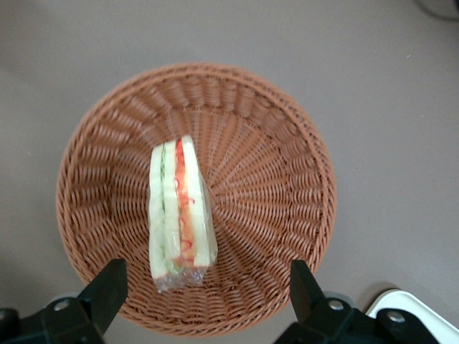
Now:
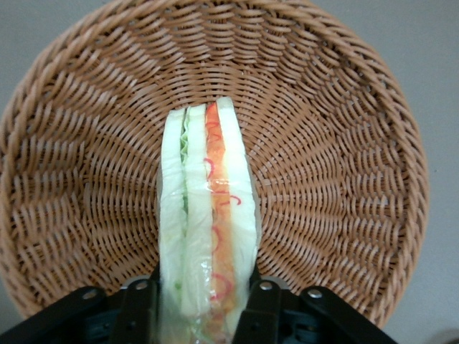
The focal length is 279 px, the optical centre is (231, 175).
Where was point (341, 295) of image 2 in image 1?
[289, 257]
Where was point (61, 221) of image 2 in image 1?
[98, 219]
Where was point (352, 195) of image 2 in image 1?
[294, 189]
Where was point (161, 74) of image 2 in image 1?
[158, 117]
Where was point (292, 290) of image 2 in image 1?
[258, 258]
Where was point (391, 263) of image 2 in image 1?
[316, 232]
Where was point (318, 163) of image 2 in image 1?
[267, 169]
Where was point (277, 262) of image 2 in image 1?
[245, 239]
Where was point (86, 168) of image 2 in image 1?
[112, 184]
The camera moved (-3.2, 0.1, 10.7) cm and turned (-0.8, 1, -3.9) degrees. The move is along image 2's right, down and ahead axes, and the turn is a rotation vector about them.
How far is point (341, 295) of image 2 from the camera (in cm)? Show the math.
Same point in image 1: (289, 257)
Lens distortion: small
With the camera's turn undone = (289, 257) rotated by (0.8, -1, 3.9) degrees = (278, 256)
Shift in x = 278 - 341 = -63 px
Pixels from centre = 278 - 231 = 47 px
Depth = (focal length * move right - pixels from centre * move ahead) / shift = (279 * (-3.2) - 47 * 10.7) / (-63) = (-892.8 - 502.9) / (-63) = -1395.7 / (-63) = 22.2 cm
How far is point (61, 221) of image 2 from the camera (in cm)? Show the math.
Same point in image 1: (98, 219)
Lens distortion: small
With the camera's turn undone = (98, 219) rotated by (0.8, -1, 3.9) degrees = (90, 206)
Shift in x = 90 - 61 = 29 px
Pixels from centre = 90 - 231 = -141 px
Depth = (focal length * move right - pixels from centre * move ahead) / shift = (279 * (-3.2) - (-141) * 10.7) / 29 = (-892.8 - (-1508.7)) / 29 = 615.9 / 29 = 21.2 cm
